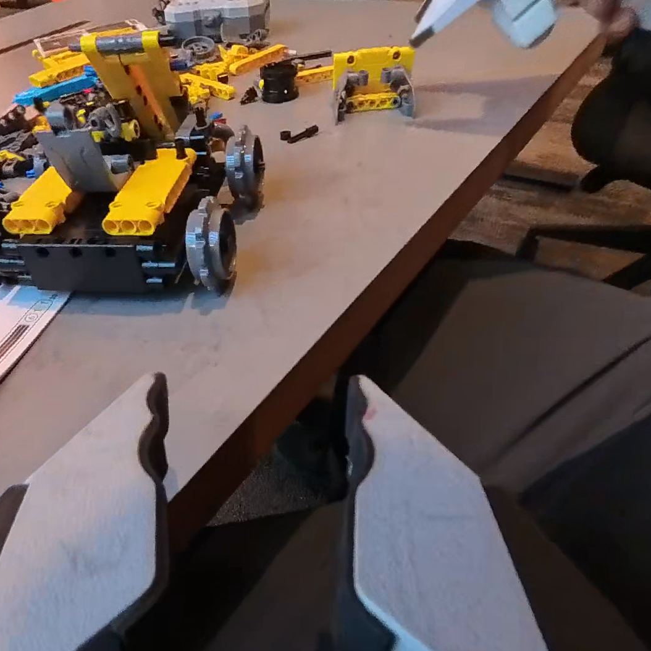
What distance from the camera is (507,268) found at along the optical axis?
0.391 metres

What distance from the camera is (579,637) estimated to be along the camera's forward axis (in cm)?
6.4

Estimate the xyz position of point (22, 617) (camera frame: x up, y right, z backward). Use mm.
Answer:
(-40, -41, -56)

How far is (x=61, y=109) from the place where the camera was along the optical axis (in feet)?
0.673

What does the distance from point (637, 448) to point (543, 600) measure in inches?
5.58

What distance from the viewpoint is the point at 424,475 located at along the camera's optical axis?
0.094 meters

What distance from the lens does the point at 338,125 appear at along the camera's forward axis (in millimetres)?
395

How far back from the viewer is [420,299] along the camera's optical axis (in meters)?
0.370

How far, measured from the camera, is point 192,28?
1.861 feet

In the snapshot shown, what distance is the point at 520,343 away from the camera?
325 mm

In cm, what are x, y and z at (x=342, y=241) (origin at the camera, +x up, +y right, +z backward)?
(3.8, 0.6, -27.4)

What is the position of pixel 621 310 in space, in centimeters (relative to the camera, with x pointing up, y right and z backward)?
(0.1, 17.7, -34.2)

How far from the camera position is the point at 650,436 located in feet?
0.620
